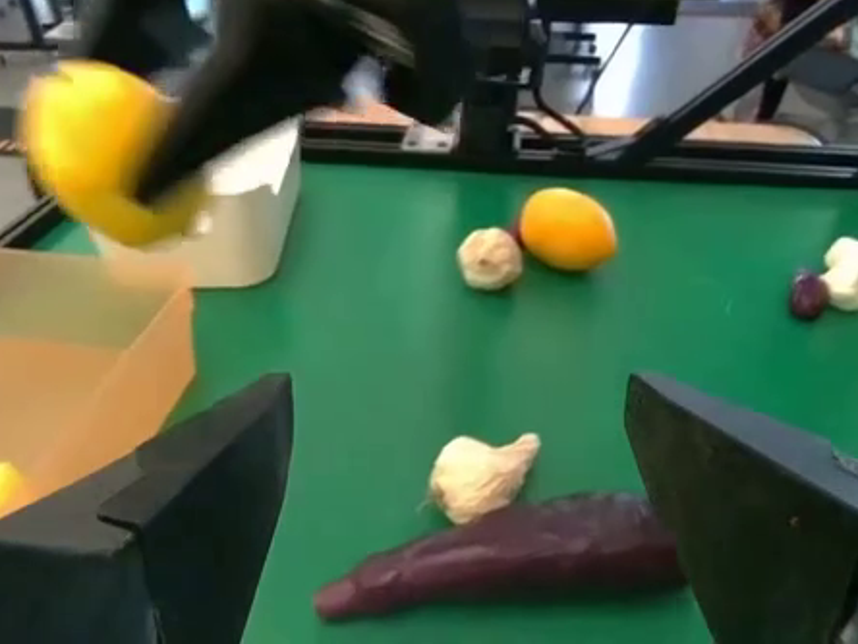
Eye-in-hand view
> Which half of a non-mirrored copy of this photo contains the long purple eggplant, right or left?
right
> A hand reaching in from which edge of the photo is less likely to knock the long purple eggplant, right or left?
left
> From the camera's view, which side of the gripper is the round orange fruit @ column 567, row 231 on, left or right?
right
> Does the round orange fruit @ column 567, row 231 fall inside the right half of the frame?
yes
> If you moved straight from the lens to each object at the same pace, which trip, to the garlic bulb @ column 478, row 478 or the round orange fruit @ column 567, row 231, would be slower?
the round orange fruit
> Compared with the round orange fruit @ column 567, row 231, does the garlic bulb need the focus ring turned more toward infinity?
no
